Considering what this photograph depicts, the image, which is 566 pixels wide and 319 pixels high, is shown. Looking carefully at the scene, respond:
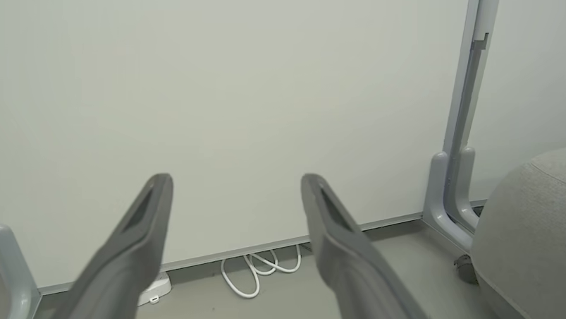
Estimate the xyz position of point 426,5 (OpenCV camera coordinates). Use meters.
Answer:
(0.276, -0.299, 0.694)

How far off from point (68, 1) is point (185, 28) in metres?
0.184

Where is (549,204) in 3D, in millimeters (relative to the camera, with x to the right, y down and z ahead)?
(390, 66, 534)

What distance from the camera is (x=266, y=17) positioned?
1.988ft

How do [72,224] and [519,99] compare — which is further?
[519,99]

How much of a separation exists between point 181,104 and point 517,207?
1.947ft

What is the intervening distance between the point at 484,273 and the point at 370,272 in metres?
0.710

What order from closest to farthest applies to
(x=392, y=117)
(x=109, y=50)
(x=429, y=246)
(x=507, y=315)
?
1. (x=109, y=50)
2. (x=507, y=315)
3. (x=392, y=117)
4. (x=429, y=246)

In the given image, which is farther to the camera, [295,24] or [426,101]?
[426,101]

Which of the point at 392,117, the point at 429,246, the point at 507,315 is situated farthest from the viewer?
the point at 429,246

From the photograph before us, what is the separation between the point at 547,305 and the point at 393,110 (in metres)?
0.428

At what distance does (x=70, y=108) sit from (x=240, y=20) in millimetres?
333

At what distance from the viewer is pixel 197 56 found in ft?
1.949

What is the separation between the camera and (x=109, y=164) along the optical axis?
2.027 ft

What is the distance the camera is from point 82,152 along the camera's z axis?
59.4cm

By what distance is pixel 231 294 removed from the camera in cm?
77.2

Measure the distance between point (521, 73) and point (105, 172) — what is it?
94.2 centimetres

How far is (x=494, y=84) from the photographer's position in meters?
0.828

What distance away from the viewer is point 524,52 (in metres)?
0.815

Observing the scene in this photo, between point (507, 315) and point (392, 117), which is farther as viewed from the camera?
point (392, 117)

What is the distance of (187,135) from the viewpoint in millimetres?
643

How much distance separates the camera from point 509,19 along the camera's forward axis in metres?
0.768

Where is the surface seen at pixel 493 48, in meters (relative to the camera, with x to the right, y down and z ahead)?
(0.457, -0.242, 0.787)
